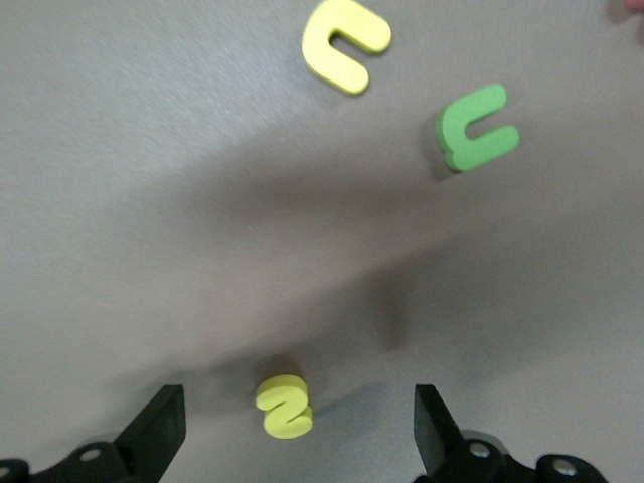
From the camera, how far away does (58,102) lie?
0.124 metres

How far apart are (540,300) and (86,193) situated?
0.568 feet

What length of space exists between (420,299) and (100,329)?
12.1cm

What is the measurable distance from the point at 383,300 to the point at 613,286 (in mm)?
93

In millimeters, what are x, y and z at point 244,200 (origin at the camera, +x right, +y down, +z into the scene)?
(-28, -16, 136)

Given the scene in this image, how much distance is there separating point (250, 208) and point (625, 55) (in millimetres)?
139

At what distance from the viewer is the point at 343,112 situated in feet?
0.429

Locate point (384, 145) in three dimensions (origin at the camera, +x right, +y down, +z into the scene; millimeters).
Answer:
(21, -35, 134)

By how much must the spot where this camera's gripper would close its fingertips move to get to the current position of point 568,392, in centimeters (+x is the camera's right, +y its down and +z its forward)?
(11.5, 0.1, 0.2)

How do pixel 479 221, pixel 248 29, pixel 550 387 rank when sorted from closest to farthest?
1. pixel 248 29
2. pixel 479 221
3. pixel 550 387

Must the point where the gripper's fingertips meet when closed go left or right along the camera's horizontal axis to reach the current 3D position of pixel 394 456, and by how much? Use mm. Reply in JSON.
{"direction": "right", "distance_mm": 41}

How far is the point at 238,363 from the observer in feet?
0.498

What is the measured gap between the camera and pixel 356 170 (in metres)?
0.136

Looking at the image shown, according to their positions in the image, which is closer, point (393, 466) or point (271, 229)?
point (271, 229)

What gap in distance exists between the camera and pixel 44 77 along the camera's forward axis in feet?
0.401

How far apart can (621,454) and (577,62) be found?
6.72 inches

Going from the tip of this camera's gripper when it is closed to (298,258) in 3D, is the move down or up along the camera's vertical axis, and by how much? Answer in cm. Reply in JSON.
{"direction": "up", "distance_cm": 5.8}

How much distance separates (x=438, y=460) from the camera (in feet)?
0.381

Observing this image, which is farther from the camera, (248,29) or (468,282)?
(468,282)

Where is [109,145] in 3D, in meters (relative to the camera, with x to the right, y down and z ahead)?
(-0.072, -0.033, 0.128)

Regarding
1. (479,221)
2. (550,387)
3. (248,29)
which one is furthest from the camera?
(550,387)

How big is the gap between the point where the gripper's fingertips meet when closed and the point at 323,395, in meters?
0.011

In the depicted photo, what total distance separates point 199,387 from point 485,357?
4.56 inches

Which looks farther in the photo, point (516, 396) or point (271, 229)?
point (516, 396)

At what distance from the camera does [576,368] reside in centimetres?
16.3

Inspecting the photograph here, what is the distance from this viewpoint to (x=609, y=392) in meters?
0.168

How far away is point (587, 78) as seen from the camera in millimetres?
133
